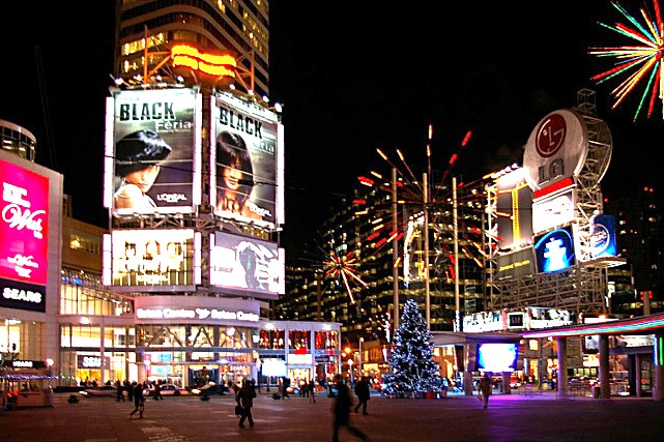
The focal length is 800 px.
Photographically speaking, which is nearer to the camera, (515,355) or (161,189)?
(515,355)

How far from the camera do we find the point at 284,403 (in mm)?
48668

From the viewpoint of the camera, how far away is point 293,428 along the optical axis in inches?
1037

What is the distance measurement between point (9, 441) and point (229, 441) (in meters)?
6.76

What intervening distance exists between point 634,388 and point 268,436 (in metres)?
37.3

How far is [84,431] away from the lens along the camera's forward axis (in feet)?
88.1

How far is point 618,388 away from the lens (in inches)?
2188

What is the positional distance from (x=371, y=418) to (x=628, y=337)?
45.0 meters

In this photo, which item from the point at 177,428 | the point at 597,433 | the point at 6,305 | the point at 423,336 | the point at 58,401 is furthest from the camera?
the point at 6,305

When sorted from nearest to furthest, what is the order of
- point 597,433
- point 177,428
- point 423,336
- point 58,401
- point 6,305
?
1. point 597,433
2. point 177,428
3. point 423,336
4. point 58,401
5. point 6,305

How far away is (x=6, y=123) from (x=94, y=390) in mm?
29162

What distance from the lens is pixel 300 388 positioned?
2502 inches

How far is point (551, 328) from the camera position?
51.3m

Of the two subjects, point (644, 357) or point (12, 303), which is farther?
point (12, 303)

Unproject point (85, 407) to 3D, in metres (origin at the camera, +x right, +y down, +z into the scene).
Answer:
(-14.64, 11.07, 47.33)

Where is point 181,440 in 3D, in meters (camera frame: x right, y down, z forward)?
(-4.22, 6.17, 22.39)

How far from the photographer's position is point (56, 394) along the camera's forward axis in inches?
2729

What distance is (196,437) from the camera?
23234mm

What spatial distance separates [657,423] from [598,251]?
5344 cm

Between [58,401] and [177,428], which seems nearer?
[177,428]

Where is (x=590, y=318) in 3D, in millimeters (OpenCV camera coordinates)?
(25793, 9697, 79475)

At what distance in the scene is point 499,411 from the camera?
3388cm

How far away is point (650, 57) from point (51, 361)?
5981 cm
